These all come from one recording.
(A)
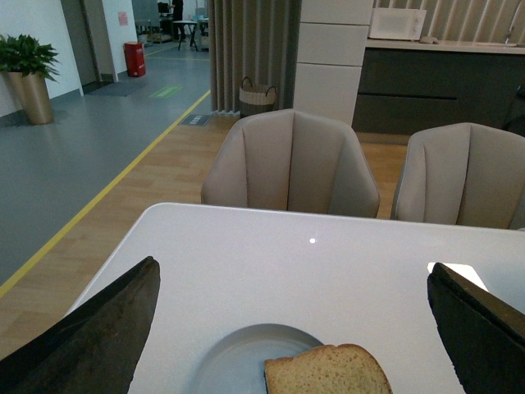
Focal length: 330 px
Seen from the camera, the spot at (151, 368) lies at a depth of 17 in.
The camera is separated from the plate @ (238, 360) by 18 in.
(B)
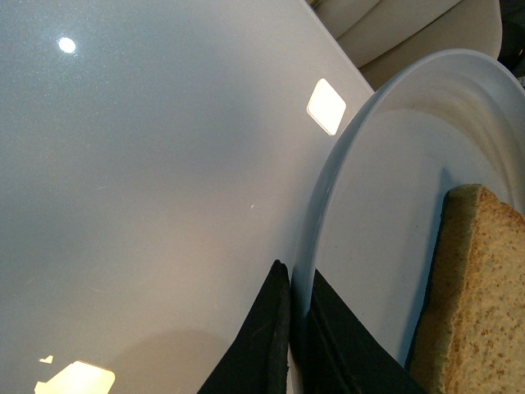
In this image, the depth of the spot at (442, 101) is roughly 6 in.
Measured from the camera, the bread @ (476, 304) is 5 in away.
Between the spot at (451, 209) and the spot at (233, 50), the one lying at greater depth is the spot at (233, 50).
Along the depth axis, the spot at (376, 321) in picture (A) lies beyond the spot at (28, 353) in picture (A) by 18 in.
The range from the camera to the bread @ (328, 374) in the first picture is 16 in.
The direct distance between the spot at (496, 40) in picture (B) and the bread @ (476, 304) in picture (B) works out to 25 in.
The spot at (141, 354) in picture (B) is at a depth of 13 in.
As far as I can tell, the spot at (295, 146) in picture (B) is 19 in from the camera.
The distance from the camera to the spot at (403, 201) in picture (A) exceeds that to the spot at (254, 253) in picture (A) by 7 in.
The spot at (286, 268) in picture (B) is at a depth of 4 in.
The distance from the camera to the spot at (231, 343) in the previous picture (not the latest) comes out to 18 in.
